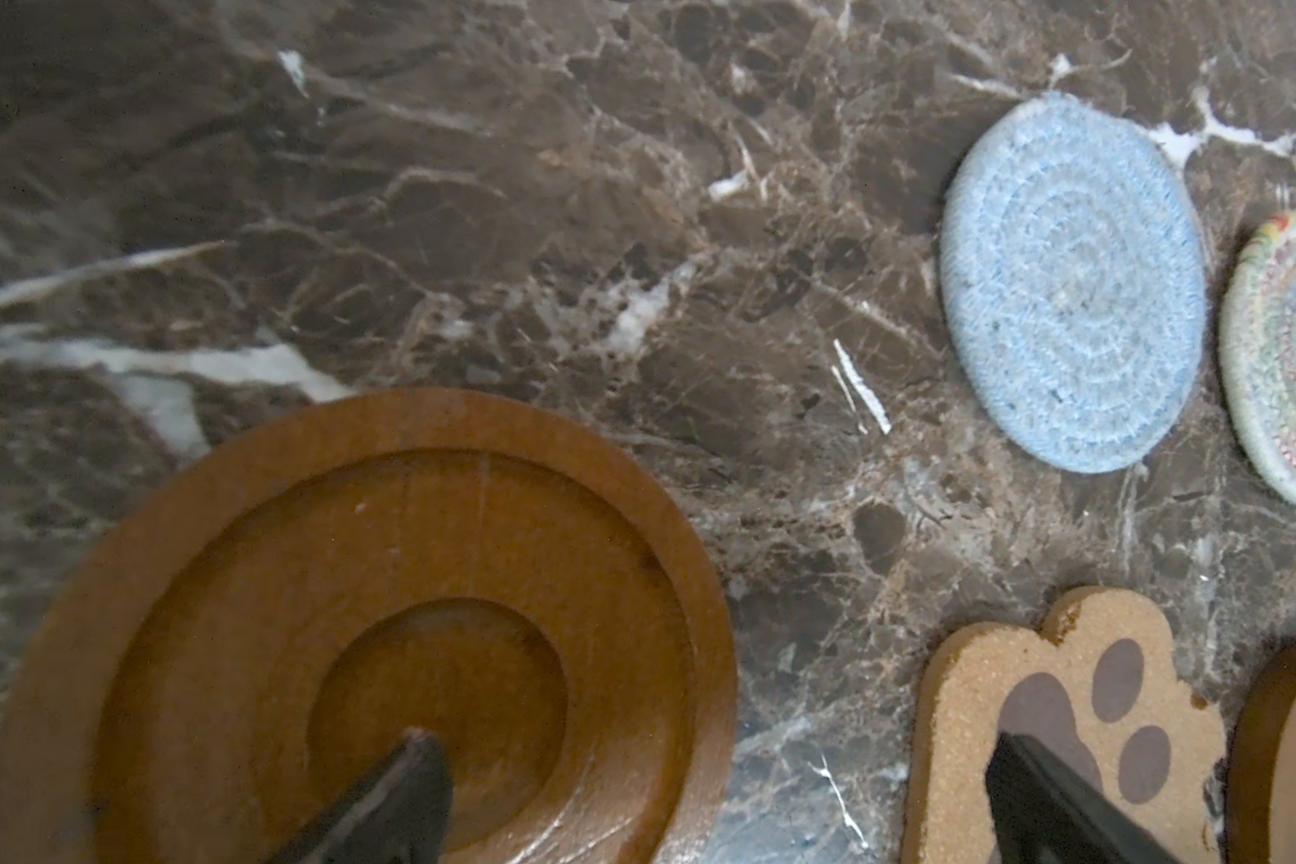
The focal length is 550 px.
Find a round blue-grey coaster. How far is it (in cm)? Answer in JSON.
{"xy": [1072, 267], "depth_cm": 16.2}
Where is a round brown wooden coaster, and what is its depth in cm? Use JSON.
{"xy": [413, 560], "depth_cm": 9.4}
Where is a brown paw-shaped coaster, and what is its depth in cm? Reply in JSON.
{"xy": [1083, 686], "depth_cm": 15.3}
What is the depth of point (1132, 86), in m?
0.19
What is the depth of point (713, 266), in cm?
12.7
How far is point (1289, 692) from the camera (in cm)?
18.6
